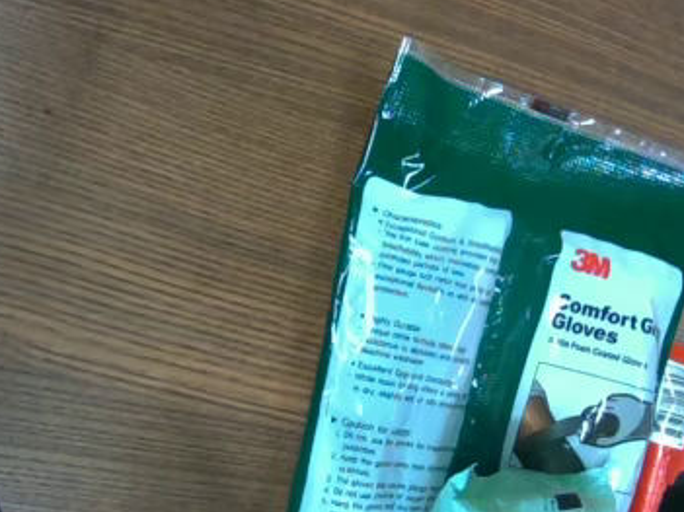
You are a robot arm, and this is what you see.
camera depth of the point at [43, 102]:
188 millimeters
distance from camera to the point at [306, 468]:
191 millimeters
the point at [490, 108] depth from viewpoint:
218 millimeters
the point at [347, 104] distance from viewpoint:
214 millimeters
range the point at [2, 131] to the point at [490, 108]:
153 millimeters
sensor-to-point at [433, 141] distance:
210 millimeters
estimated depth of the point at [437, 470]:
202 millimeters
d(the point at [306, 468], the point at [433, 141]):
112 millimeters
